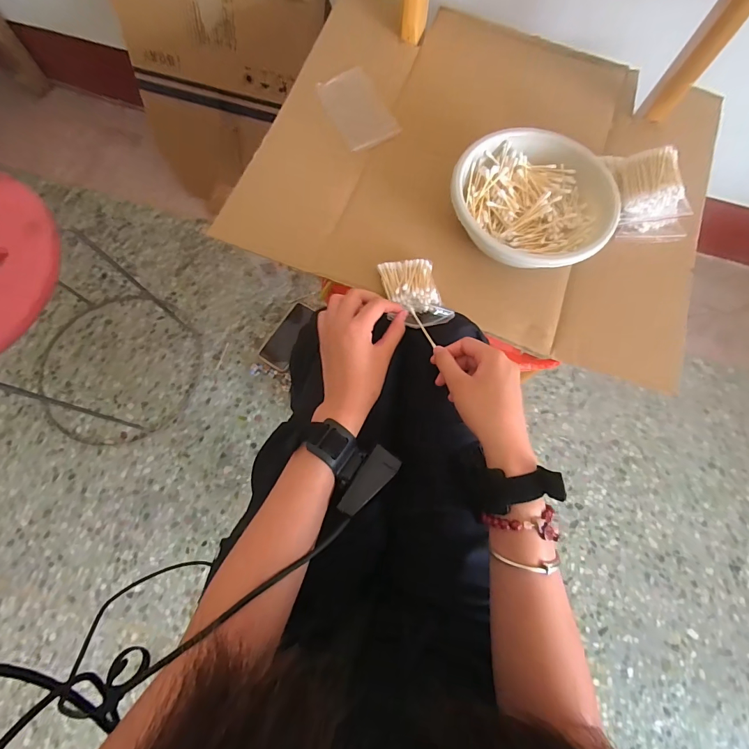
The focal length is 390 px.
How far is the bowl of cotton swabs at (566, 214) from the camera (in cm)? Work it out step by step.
Endpoints: (450, 199), (620, 199)
True size ~ 21.4 cm
Size in pixels = 620 - 450 = 170 px
Depth = focal length * true size / size in pixels = 390 * 21.4 / 170 = 49.1 cm
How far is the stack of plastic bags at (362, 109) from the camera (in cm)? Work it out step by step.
Endpoints: (335, 76), (378, 144)
True size ~ 11.6 cm
Size in pixels = sqrt((378 - 335)**2 + (144 - 76)**2) = 80 px
Depth = focal length * true size / size in pixels = 390 * 11.6 / 80 = 56.5 cm
